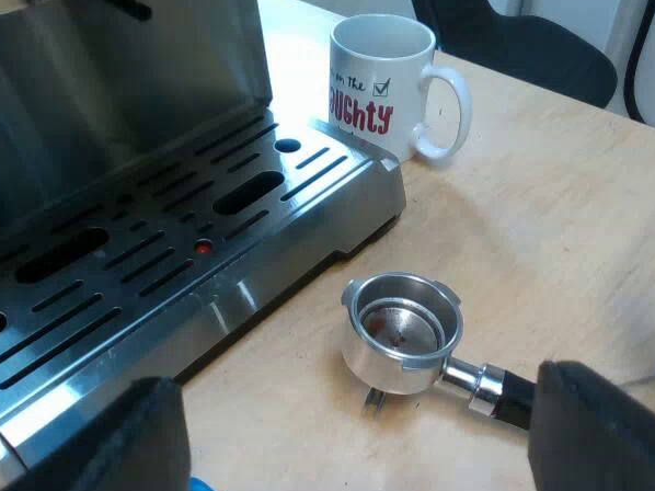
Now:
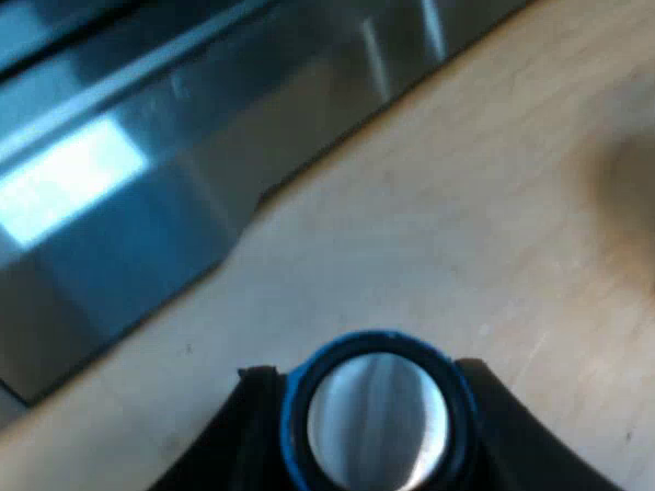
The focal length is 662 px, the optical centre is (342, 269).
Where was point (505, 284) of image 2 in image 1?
[284, 424]
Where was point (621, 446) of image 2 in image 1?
[341, 490]
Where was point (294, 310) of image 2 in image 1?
hidden
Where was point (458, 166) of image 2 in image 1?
[261, 372]
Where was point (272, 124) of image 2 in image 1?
[153, 363]
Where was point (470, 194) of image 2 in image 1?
[267, 384]
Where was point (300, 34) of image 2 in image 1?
[162, 326]
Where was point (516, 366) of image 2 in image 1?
[289, 461]
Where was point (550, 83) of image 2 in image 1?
[309, 326]
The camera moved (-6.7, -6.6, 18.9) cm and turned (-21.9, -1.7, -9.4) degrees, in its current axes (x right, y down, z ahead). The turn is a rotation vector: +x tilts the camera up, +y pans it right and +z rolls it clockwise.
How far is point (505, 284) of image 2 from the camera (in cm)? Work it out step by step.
In image 1: (284, 424)
Lens distortion: small
Without the rotation = (284, 424) rotated by (21.9, 1.7, 9.4) degrees = (301, 159)
Shift in x = 301 - 505 = -204 px
Pixels from centre = 301 - 342 = -41 px
Depth = (focal length * move right - pixels from centre * move ahead) / shift = (662 * (-6.7) - (-41) * 18.9) / (-204) = (-4435.4 - (-774.9)) / (-204) = -3660.5 / (-204) = 17.9 cm
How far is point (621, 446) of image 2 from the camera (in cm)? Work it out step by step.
In image 1: (341, 490)
Lens distortion: small
Without the rotation = (341, 490) rotated by (21.9, 1.7, 9.4) degrees = (346, 229)
Shift in x = 346 - 621 = -275 px
Pixels from centre = 346 - 342 = 4 px
Depth = (focal length * move right - pixels from centre * move ahead) / shift = (662 * (-6.7) - 4 * 18.9) / (-275) = (-4435.4 - 75.6) / (-275) = -4511 / (-275) = 16.4 cm
